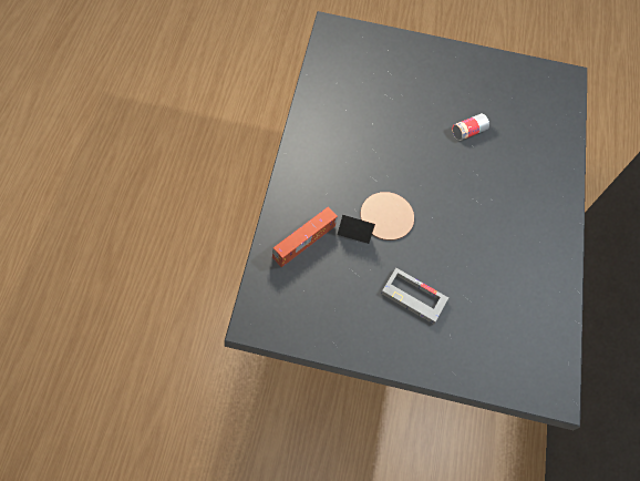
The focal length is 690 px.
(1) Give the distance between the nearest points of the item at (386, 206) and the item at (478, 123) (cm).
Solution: about 17 cm
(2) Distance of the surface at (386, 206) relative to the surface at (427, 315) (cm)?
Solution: about 21 cm
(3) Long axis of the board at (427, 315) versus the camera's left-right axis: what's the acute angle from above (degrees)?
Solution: about 31 deg
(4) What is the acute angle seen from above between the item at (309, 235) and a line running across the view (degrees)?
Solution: about 42 deg
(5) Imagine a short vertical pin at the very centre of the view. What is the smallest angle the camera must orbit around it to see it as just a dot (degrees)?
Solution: about 27 deg
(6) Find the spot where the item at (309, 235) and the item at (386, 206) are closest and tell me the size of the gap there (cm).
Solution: about 5 cm
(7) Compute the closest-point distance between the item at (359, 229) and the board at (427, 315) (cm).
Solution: about 6 cm
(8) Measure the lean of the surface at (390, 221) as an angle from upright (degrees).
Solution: about 90 deg
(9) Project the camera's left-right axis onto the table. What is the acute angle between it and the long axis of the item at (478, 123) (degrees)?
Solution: about 27 deg
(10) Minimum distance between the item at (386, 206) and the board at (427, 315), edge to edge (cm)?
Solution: about 6 cm
